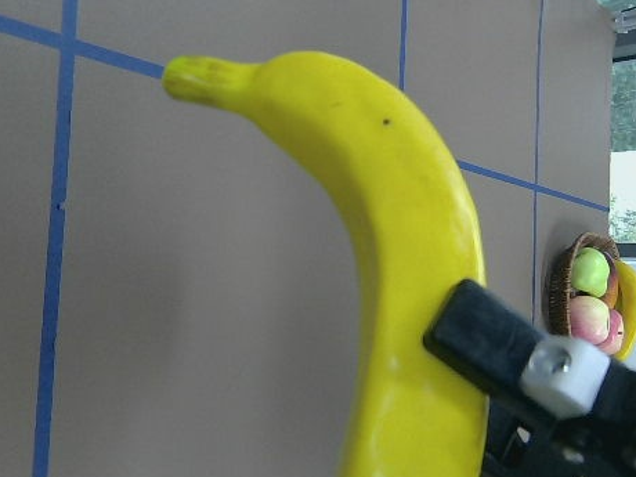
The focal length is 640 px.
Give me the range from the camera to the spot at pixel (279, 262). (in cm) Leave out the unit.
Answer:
55.9
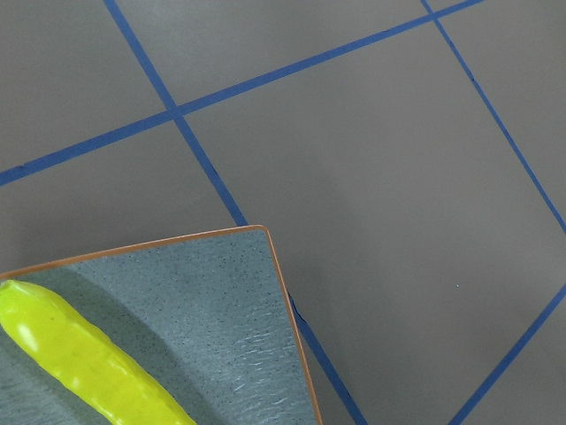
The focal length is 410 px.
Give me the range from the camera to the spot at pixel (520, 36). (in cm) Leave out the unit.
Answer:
63.8
